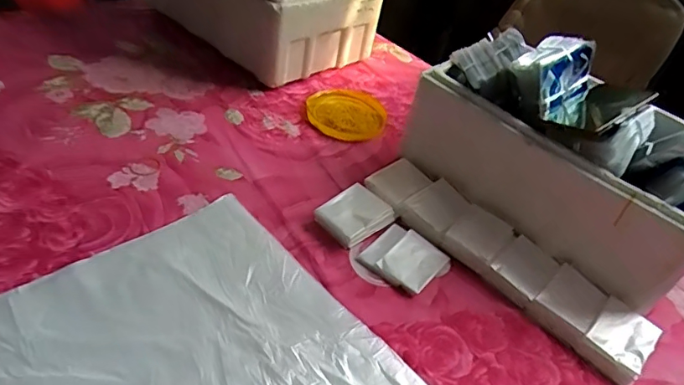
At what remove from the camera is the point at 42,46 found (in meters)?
0.862

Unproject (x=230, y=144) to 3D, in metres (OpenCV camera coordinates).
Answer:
(-0.173, -0.075, 0.782)

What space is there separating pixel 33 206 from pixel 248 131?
12.35 inches

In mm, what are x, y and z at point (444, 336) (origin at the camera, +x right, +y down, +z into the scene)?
(113, 158, 557)

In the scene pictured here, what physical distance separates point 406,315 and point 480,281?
117mm

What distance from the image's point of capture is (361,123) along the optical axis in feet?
2.780

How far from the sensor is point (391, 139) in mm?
821

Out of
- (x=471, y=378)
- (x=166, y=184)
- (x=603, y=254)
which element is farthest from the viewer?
(x=166, y=184)

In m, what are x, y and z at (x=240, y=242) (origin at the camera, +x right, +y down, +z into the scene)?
(-0.122, 0.060, 0.603)

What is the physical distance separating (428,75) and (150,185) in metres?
0.396

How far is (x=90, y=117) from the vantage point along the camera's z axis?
0.752 m

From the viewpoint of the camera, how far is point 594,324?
0.577m

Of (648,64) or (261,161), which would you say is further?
(648,64)

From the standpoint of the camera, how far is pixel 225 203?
2.126 ft

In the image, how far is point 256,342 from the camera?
1.696 feet

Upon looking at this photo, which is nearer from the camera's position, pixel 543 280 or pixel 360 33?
pixel 543 280

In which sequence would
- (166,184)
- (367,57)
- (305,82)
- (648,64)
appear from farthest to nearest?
(648,64) → (367,57) → (305,82) → (166,184)

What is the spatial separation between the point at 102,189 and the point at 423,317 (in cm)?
43.2

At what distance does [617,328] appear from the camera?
57.7cm

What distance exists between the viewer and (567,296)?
60.1cm

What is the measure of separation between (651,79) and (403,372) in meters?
1.202

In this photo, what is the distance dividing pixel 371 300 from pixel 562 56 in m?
0.374

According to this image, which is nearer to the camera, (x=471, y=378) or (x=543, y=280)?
(x=471, y=378)
